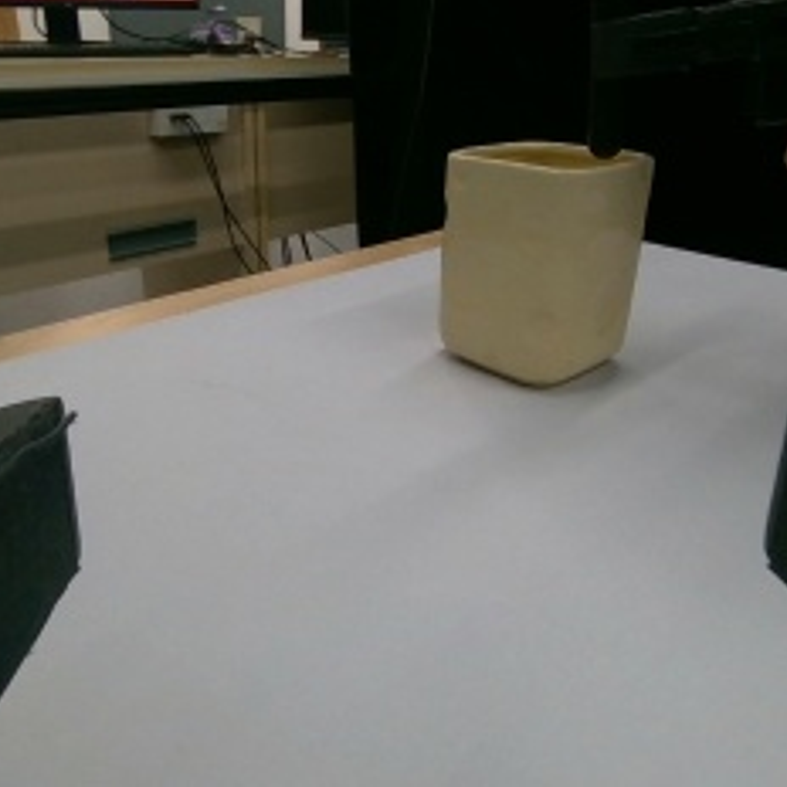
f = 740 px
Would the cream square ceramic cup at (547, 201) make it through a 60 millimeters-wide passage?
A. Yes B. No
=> B.
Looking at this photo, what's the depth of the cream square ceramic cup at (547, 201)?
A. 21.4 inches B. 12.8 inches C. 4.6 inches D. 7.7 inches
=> B.
